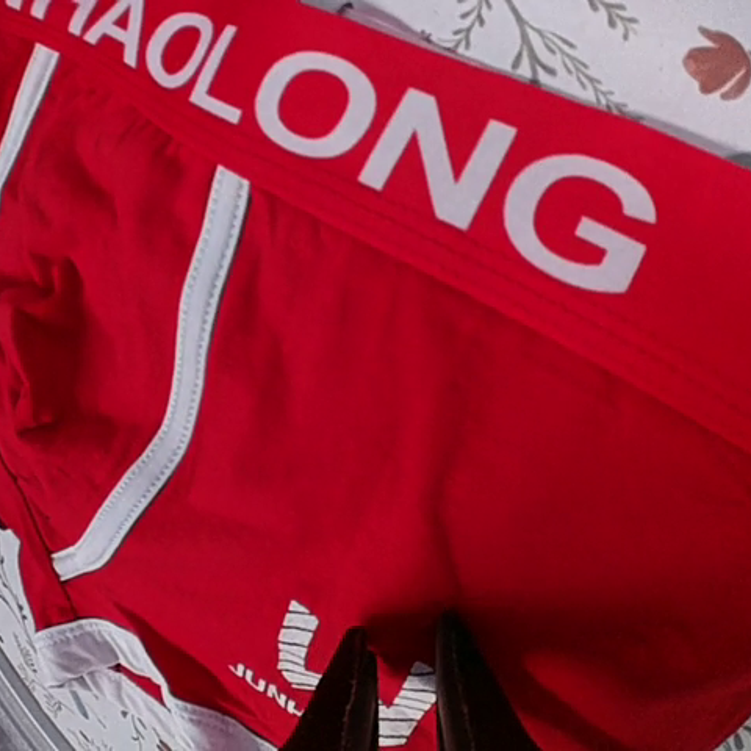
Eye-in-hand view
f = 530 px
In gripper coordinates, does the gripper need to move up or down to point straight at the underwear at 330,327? up
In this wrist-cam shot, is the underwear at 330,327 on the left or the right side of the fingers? left
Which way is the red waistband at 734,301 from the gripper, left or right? right
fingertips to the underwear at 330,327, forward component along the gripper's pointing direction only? 2.4 centimetres
